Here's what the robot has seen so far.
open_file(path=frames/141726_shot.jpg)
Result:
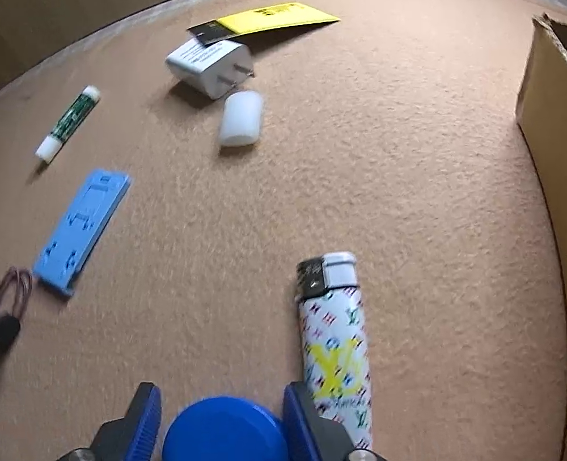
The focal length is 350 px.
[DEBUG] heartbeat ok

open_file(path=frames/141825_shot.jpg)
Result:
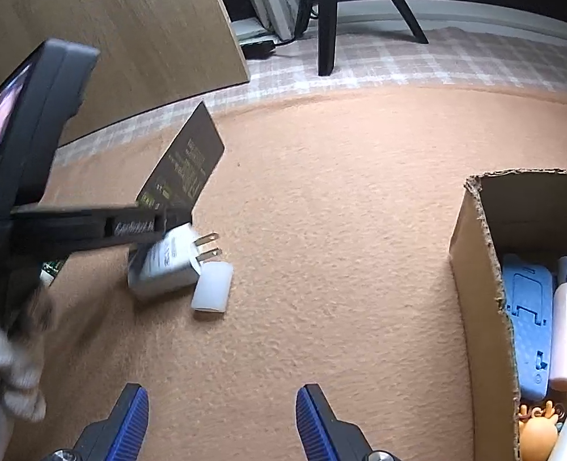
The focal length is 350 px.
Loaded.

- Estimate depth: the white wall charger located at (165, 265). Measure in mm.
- 207 millimeters
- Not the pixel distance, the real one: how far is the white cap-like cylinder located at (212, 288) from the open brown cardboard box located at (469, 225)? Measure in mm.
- 148 millimeters
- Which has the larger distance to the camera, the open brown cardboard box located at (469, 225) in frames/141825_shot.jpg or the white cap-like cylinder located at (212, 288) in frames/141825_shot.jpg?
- the white cap-like cylinder
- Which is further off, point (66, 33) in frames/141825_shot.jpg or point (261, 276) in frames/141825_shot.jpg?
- point (66, 33) in frames/141825_shot.jpg
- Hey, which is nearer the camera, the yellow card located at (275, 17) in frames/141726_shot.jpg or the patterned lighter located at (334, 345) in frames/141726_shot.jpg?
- the patterned lighter
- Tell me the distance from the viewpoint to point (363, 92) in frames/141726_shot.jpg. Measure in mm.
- 181 millimeters
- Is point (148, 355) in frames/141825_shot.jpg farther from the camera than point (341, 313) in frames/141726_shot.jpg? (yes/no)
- yes
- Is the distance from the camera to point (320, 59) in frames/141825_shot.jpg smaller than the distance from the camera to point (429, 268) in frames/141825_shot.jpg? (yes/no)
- no
